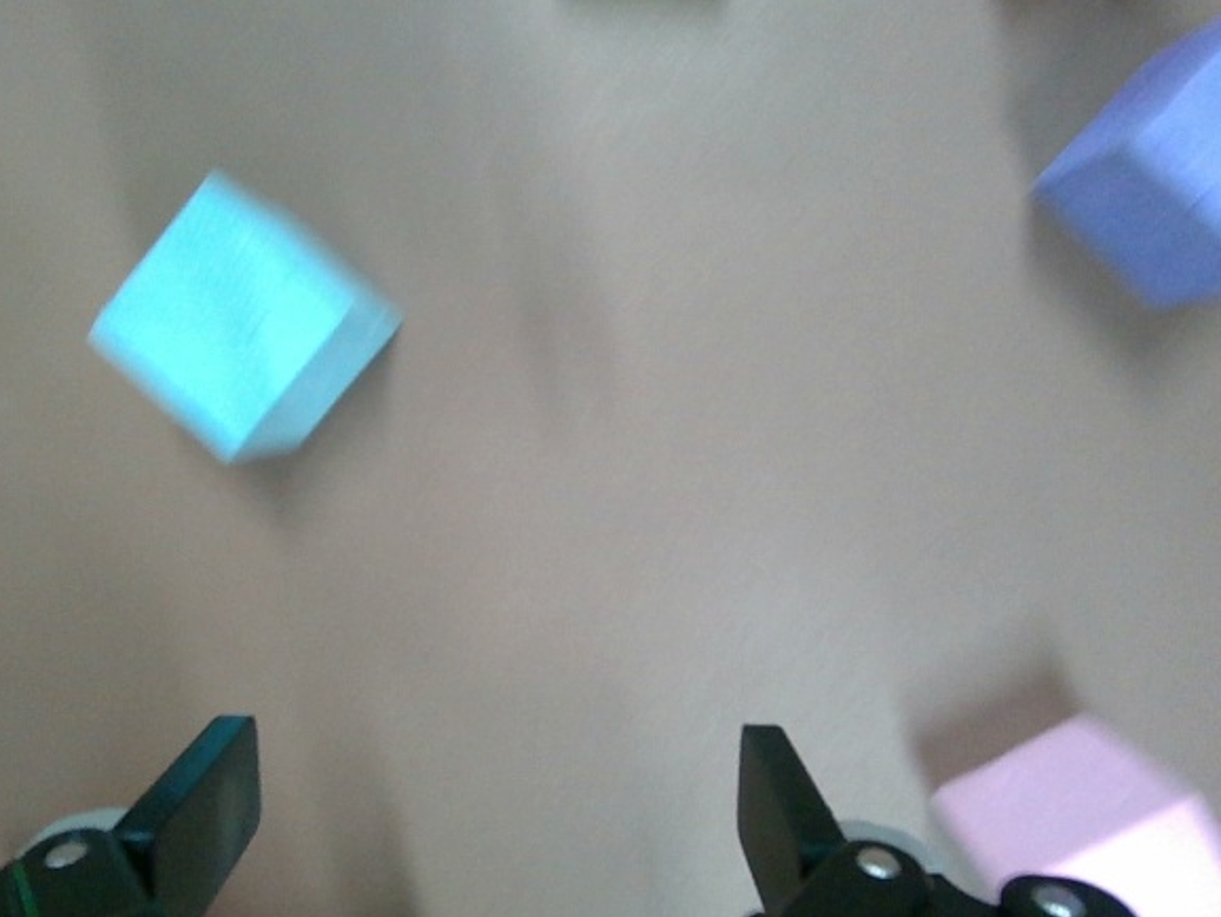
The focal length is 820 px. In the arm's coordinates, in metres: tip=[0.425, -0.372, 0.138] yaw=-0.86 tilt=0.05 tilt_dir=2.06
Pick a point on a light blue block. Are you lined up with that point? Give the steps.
Light blue block: at (239, 324)
Where the gripper would land: (543, 591)
Error right in the picture: about -0.086 m
Error up in the picture: about 0.096 m
Picture right, in the arm's axes = (cos(yaw), sin(yaw)) = (cos(-0.86), sin(-0.86)) = (0.652, -0.758)
Picture up, in the arm's axes = (-sin(yaw), cos(yaw)) = (0.758, 0.652)
Move = error right * picture right + error up * picture up = -0.086 * (0.652, -0.758) + 0.096 * (0.758, 0.652) = (0.017, 0.128) m
Target = tip + move = (0.425, -0.372) + (0.017, 0.128) = (0.442, -0.244) m
Distance to move = sqrt(0.017^2 + 0.128^2) = 0.129 m
Lined up (within 0.02 m)? 0.129 >= 0.02, so no
